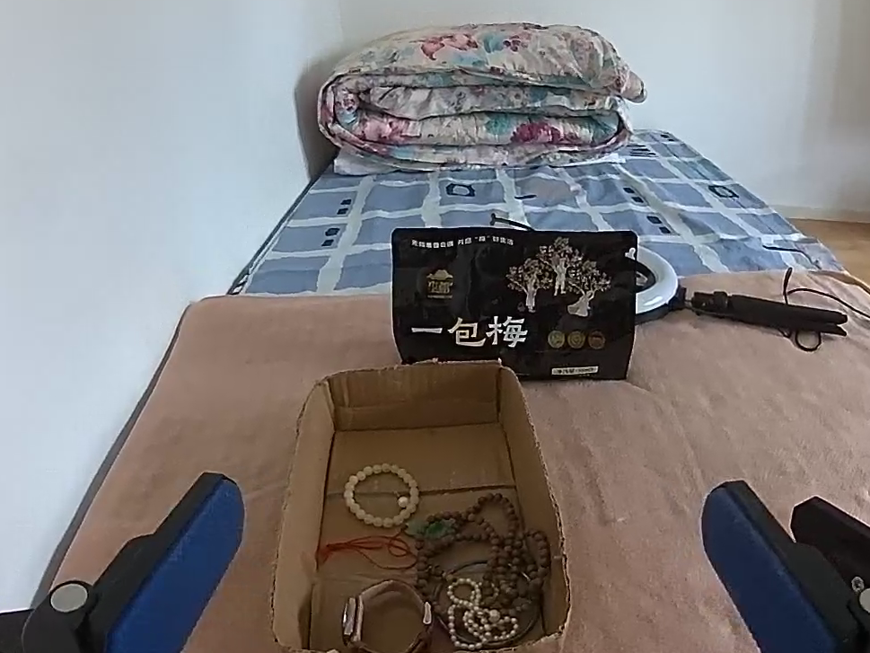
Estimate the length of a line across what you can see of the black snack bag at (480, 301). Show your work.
True size ≈ 23.3 cm
Opposite edges: (393, 300), (634, 305)
Size in the image = sqrt((634 - 393)^2 + (305 - 300)^2) = 241 px
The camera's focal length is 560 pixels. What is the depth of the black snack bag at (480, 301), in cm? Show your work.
Depth = focal length * true size / size in the image = 560 * 23.3 / 241 = 54.1 cm
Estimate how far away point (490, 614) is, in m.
0.312
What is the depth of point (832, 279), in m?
0.716
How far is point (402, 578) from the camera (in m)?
0.357
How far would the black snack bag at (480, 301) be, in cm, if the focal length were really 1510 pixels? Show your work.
Depth = focal length * true size / size in the image = 1510 * 23.3 / 241 = 146.0 cm
